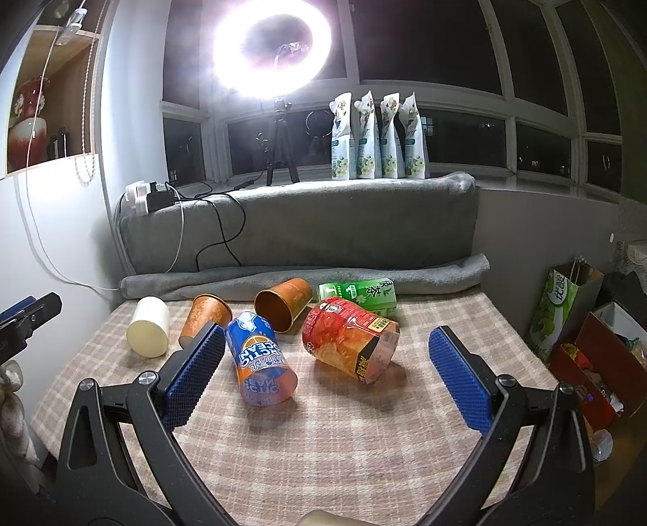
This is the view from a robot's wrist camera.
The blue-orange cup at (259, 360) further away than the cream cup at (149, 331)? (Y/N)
N
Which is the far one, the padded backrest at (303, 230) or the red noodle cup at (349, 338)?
the padded backrest
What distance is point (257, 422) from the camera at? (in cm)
22.2 centimetres
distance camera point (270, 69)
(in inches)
17.2 inches
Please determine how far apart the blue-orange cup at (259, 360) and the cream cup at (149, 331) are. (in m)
0.209 metres
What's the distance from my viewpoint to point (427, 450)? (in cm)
16.9 centimetres
